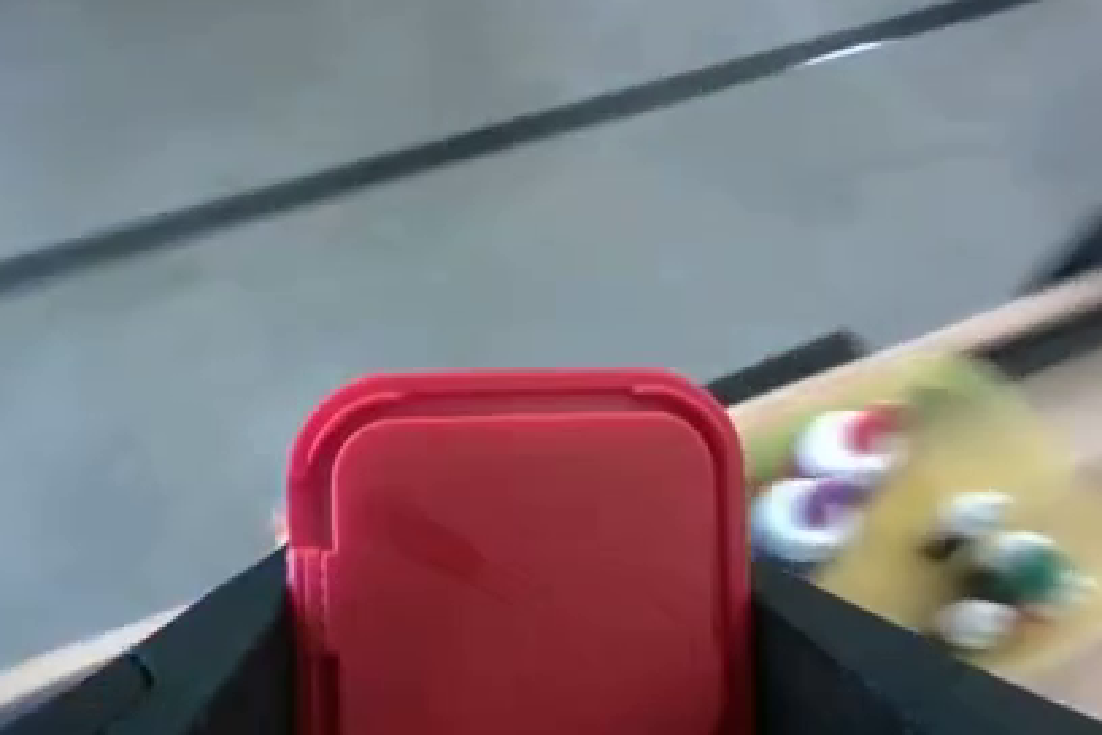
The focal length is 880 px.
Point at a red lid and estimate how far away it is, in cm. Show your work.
Location: (519, 560)
Opposite edges: (302, 649), (747, 636)
Span in the image = sqrt((747 - 302)^2 + (649 - 636)^2) = 445 px
Real span ≈ 4.4 cm
Distance from the camera = focal length * real span / span in the image = 880 * 4.4 / 445 = 8.7 cm
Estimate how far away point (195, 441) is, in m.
1.394
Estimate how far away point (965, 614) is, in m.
0.354
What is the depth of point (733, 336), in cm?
152.2
